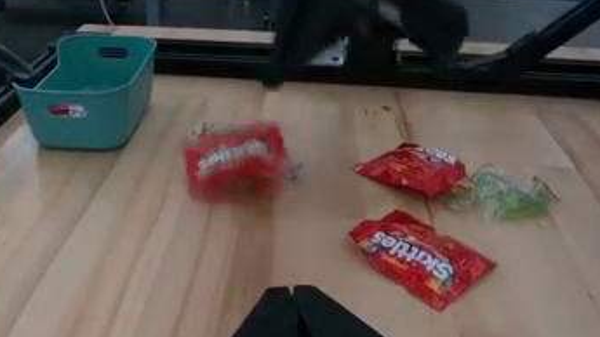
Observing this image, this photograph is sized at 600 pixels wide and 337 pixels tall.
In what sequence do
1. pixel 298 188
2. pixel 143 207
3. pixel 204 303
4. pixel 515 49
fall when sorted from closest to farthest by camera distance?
1. pixel 204 303
2. pixel 143 207
3. pixel 298 188
4. pixel 515 49

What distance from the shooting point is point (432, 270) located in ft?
1.19

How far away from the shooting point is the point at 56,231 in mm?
378

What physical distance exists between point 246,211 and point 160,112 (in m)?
0.20

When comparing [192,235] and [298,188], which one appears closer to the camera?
[192,235]

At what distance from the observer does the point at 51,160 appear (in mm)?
464

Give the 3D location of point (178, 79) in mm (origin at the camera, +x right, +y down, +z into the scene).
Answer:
(-140, -102, 639)

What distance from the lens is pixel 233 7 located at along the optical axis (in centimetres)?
377.3

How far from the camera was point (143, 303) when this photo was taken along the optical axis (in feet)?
1.07

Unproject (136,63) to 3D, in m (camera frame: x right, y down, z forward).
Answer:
(-0.168, -0.108, 0.572)

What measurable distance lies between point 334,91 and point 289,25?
24.9 centimetres

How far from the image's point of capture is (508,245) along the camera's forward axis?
0.41 m

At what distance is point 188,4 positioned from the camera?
12.431 ft

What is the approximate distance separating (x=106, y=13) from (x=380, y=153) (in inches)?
102.81

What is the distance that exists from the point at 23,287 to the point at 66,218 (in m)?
0.08

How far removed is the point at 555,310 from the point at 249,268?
187 millimetres

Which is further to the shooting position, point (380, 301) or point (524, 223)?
point (524, 223)

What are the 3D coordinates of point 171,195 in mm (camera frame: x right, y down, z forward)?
(-100, 21, 429)

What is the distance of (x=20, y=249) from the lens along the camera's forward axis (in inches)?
14.14

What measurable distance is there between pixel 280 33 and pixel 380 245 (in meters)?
0.16

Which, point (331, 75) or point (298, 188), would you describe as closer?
point (298, 188)

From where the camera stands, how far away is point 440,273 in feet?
1.19

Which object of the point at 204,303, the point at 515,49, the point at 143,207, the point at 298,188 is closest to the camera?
the point at 204,303
